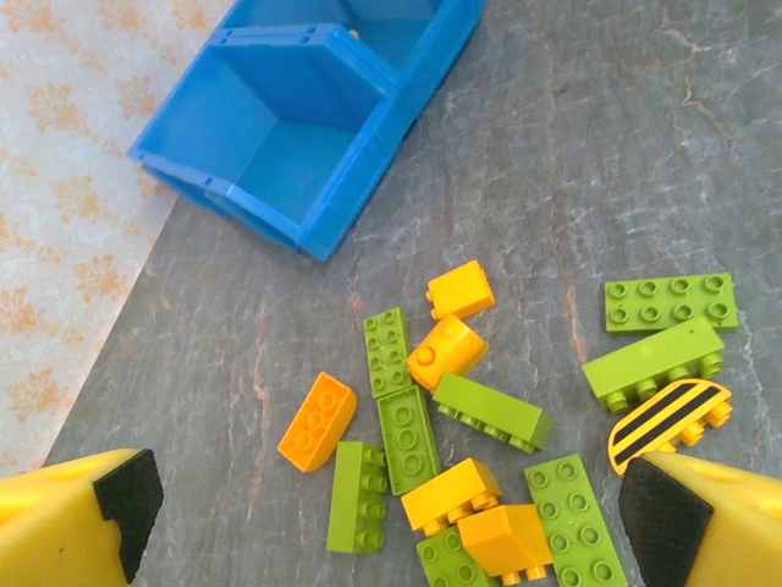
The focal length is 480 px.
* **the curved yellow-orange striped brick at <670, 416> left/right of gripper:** right
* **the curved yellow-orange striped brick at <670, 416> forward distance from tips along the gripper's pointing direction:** 112 millimetres
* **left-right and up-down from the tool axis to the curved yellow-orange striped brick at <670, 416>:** 133 millimetres right and 79 millimetres down
